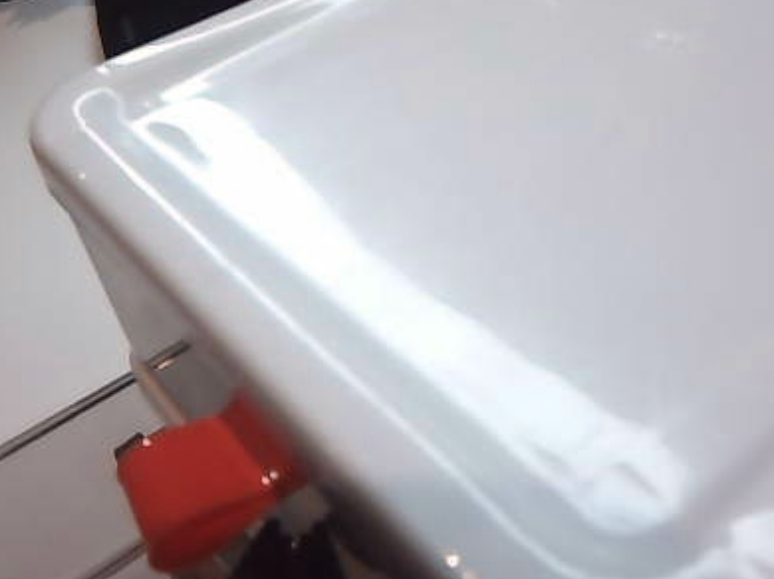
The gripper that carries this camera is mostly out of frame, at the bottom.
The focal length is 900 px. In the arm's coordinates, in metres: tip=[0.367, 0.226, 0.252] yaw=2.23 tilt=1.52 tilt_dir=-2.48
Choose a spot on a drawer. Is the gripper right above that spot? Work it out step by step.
Drawer: at (630, 175)
Going straight down, the gripper lands at: (298, 560)
Gap right in the image ≈ 0.041 m
Gap up in the image ≈ 0.040 m
Image right, in the arm's axes = (cos(yaw), sin(yaw)) = (cos(2.23), sin(2.23)) = (-0.612, 0.790)
Image up, in the arm's axes = (-sin(yaw), cos(yaw)) = (-0.790, -0.612)
Move = gap right × image right + gap up × image up = 0.041 × (-0.612, 0.790) + 0.040 × (-0.790, -0.612) = (-0.057, 0.008) m
Goal = tip + move = (0.367, 0.226) + (-0.057, 0.008) = (0.310, 0.234) m
Length of the move = √((-0.057)² + 0.008²) = 0.058 m
Lined up (within 0.02 m)? 0.058 ≥ 0.02, so no
